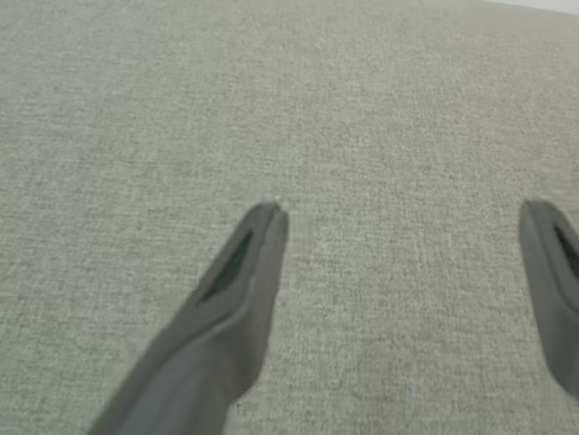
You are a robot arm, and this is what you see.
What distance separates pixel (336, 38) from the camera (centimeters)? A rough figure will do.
Maybe 31 cm.

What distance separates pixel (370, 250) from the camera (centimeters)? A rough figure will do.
Maybe 20 cm.

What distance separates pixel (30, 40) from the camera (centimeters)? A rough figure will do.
Maybe 29 cm.

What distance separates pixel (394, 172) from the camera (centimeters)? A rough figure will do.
Maybe 23 cm.

